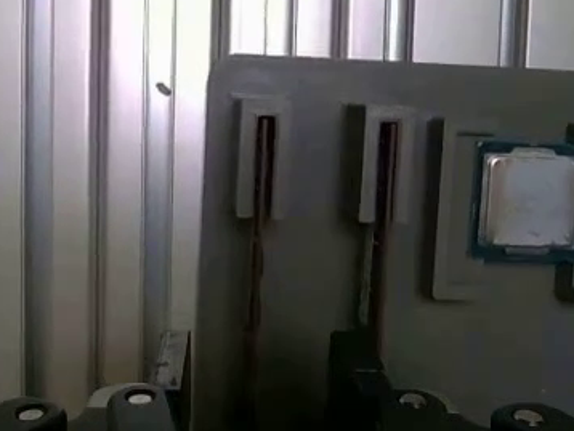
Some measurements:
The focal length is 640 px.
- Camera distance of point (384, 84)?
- 20.7cm
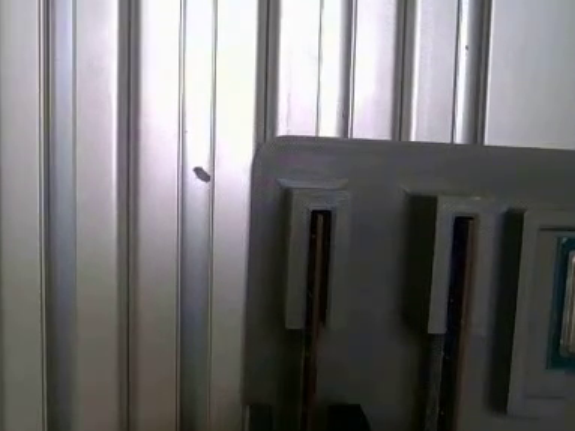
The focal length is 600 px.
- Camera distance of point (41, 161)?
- 16.5cm
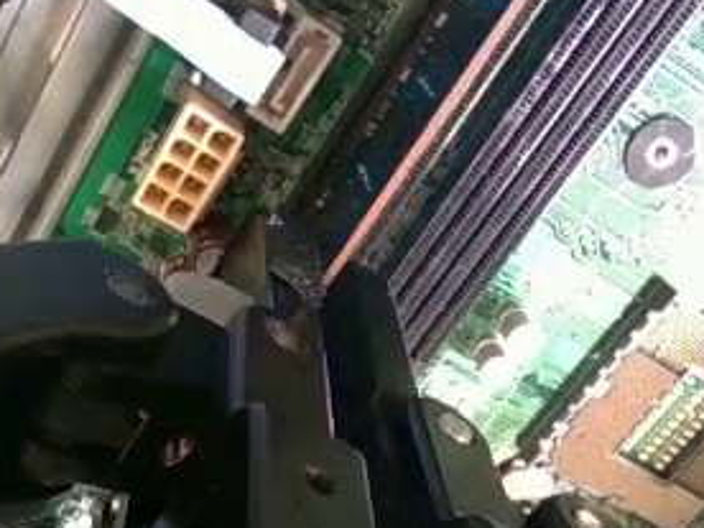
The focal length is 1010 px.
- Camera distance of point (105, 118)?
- 17.2cm
